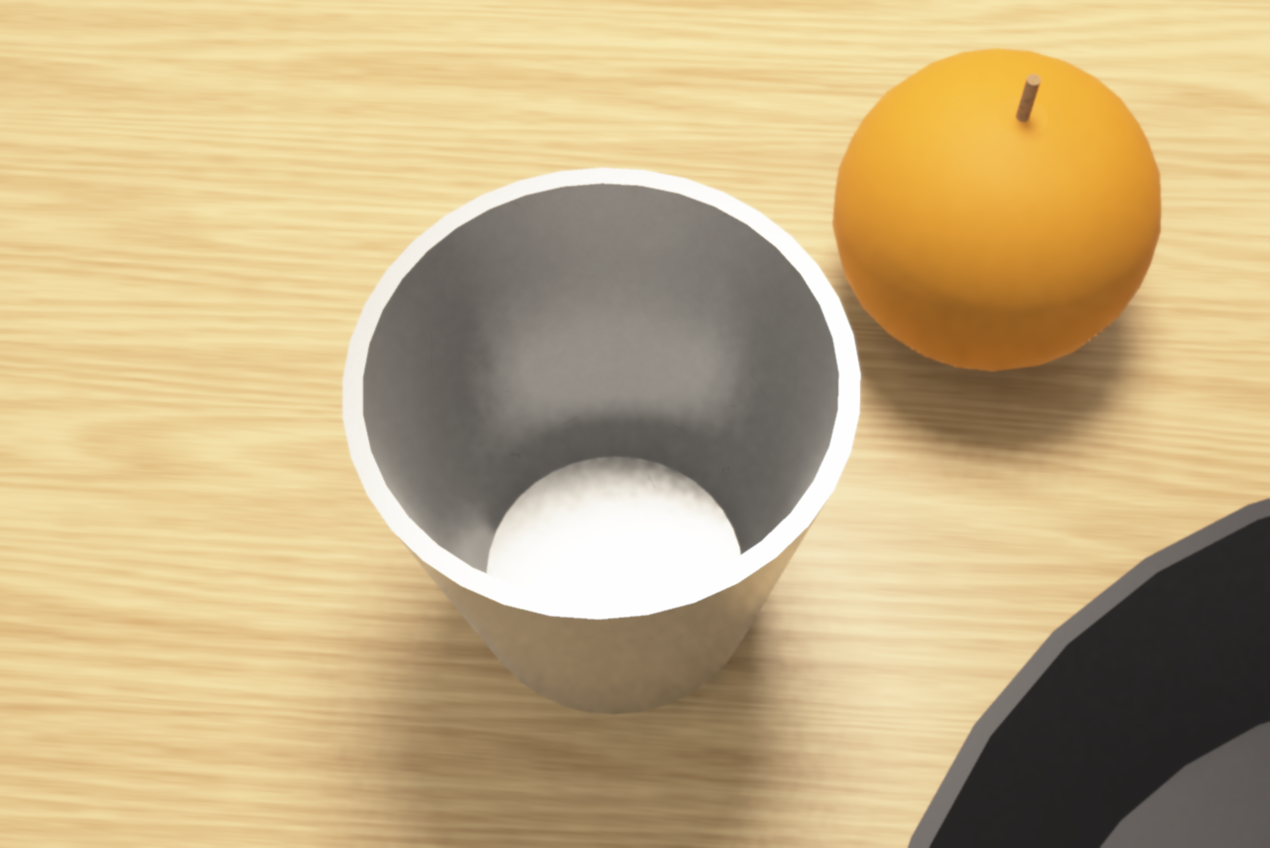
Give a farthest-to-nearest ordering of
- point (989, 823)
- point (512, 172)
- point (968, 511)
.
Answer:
point (512, 172) → point (968, 511) → point (989, 823)

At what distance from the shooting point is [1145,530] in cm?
31.7

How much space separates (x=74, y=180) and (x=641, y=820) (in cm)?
19.2

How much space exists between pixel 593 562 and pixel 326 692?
5.6 centimetres

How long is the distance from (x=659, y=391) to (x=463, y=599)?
0.075 meters

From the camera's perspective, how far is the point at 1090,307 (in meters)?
0.299

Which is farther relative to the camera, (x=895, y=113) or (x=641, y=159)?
(x=641, y=159)

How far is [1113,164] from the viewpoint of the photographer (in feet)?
0.962

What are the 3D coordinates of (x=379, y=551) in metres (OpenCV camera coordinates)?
(-0.050, 0.025, 0.318)

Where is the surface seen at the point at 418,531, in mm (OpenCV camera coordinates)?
(-31, 16, 234)

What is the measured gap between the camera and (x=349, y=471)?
326 mm

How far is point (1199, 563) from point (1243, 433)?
70mm

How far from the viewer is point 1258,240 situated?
349 mm

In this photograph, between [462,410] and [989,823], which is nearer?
[989,823]

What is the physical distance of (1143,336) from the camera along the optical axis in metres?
0.338

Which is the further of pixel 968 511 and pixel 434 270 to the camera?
pixel 968 511

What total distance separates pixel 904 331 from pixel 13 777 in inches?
7.33

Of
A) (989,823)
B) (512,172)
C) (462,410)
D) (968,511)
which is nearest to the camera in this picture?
(989,823)

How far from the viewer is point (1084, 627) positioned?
260 mm

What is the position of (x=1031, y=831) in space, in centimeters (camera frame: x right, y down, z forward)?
(6.6, 6.7, 26.7)

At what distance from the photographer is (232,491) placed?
1.066ft

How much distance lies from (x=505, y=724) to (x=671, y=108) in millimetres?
148

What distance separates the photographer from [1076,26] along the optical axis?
37.9 centimetres
